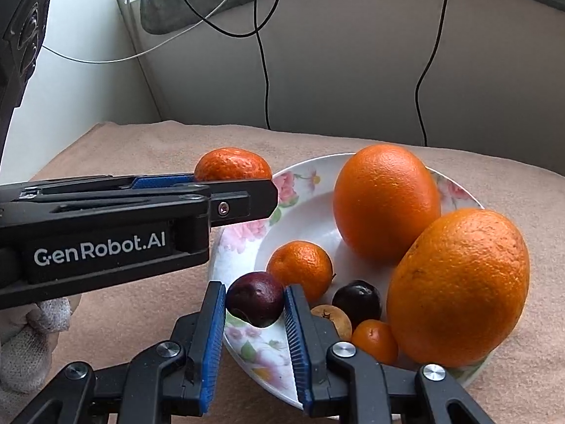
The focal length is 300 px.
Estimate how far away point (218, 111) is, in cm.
51.2
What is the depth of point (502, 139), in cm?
30.7
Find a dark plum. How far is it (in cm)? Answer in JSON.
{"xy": [255, 298], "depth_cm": 11.0}
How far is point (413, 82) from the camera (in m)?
0.326
